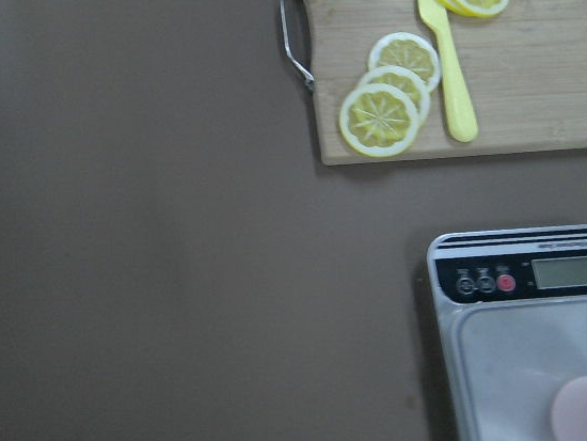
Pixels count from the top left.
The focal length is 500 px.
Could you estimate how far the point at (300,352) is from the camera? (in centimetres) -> Roughly 35.1 cm.
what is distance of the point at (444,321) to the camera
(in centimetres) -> Roughly 33.9 cm.
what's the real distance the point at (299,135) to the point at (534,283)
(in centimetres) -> Roughly 20.4 cm.
